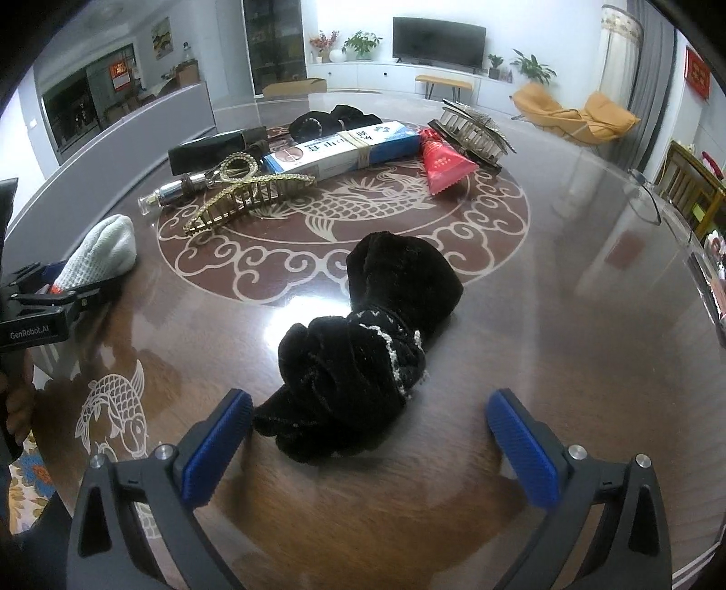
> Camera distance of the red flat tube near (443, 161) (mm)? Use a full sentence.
In this image, the depth of the red flat tube near (443, 161) is roughly 192 millimetres.
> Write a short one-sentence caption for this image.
A gripper approaches a black velvety accessory on a shiny table scattered with small items.
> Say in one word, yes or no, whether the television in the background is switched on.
No
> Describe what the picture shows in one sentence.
A gripper with blue-padded jaws reaches toward a black velvety gathered item on a glossy brown table decorated with fish designs, with hair clips, a blue-and-white box and other small items behind it and a living room in the background.
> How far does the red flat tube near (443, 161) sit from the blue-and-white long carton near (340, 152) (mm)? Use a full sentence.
The blue-and-white long carton near (340, 152) and the red flat tube near (443, 161) sit about 82 millimetres from each other.
